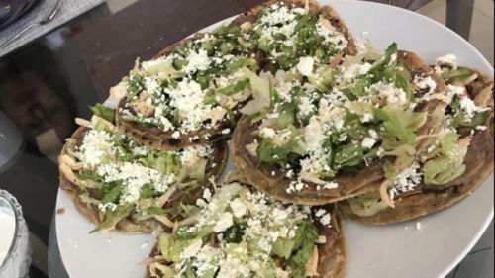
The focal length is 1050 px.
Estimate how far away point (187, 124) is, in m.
0.673
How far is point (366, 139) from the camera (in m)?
0.577
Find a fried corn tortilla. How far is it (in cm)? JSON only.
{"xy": [344, 180], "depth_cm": 58.7}
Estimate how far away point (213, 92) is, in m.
0.682
